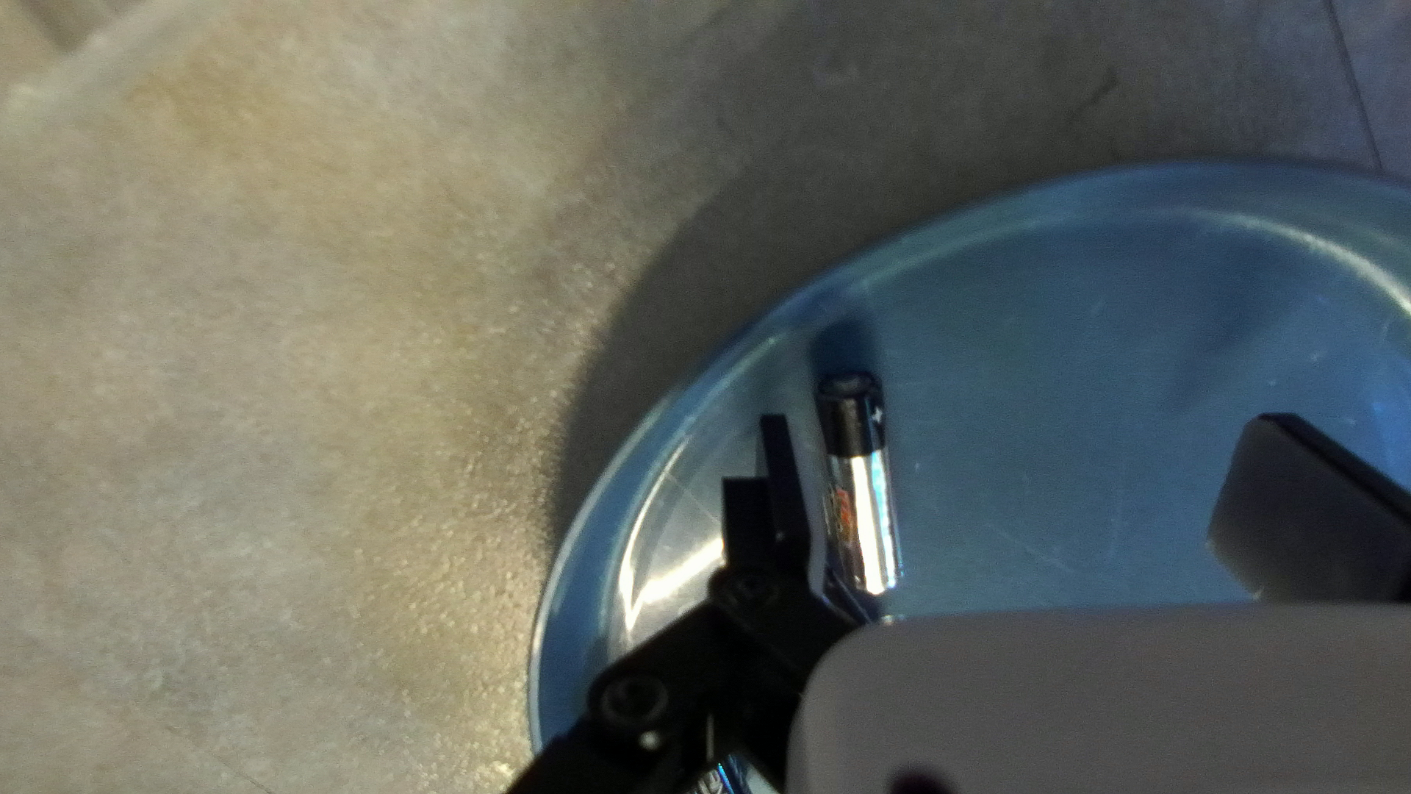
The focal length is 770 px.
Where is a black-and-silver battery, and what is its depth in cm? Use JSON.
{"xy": [863, 492], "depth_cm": 16.9}
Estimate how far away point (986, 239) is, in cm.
15.3
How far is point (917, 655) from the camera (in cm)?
7.7
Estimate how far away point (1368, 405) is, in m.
0.176
